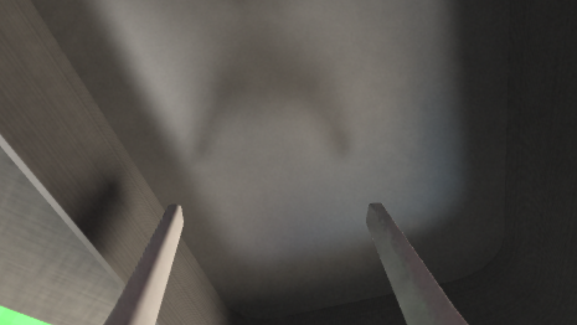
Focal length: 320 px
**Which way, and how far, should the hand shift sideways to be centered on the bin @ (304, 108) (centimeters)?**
right 1.4

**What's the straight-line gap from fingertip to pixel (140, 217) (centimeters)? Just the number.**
6.2

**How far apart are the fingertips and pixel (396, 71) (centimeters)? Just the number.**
7.9

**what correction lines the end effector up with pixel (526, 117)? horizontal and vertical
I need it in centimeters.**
right 10.3, up 3.9

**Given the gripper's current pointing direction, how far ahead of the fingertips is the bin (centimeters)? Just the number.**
2.6

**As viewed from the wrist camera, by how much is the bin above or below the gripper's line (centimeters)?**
up 3.8

